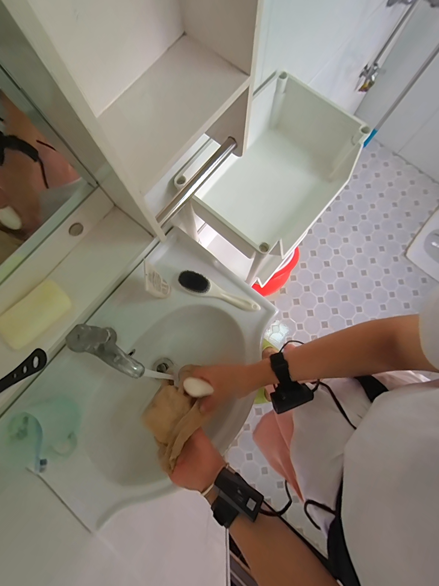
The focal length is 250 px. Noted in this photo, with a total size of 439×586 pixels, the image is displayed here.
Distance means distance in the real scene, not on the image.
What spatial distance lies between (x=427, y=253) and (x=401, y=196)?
0.376 meters

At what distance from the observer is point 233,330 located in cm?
58.4

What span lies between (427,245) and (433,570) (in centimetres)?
177.9

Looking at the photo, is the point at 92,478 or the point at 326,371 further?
the point at 92,478

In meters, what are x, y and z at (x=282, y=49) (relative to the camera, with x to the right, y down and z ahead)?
(0.311, -1.192, 1.233)

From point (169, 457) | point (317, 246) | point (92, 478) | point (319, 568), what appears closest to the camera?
point (319, 568)

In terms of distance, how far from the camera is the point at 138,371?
466 millimetres

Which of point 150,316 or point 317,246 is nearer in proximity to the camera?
point 150,316

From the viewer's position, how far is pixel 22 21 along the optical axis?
25.5cm

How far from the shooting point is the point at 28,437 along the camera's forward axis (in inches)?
19.83

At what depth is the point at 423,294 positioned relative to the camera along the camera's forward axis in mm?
1395

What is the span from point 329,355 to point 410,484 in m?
0.197

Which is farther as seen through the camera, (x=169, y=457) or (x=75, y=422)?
(x=75, y=422)

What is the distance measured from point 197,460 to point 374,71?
146.9cm

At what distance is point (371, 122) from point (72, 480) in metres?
1.934

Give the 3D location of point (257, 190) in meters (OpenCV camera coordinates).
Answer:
(0.095, -0.254, 0.623)

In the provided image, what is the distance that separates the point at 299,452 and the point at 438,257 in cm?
164.9

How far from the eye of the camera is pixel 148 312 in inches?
23.39

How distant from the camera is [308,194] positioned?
23.66 inches

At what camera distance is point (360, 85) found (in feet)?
3.625

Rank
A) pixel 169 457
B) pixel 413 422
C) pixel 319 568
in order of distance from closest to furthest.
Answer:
pixel 413 422 → pixel 319 568 → pixel 169 457

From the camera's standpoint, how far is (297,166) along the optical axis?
0.594m

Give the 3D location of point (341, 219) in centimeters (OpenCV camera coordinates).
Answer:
(72.4, -43.5, 148.8)
